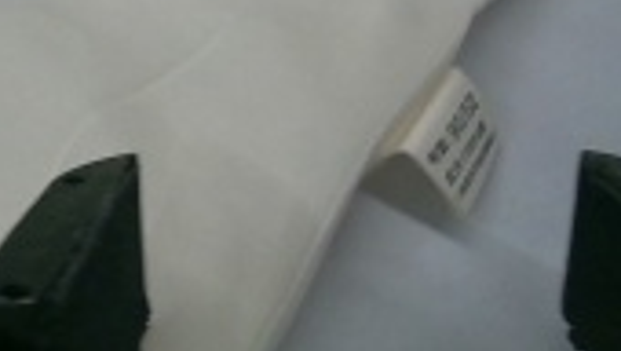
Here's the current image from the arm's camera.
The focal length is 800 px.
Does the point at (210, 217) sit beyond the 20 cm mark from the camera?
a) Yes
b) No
b)
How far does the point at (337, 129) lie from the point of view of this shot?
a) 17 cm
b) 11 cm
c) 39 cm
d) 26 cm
b)
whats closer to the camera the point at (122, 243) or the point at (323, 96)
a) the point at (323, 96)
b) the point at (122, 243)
b)
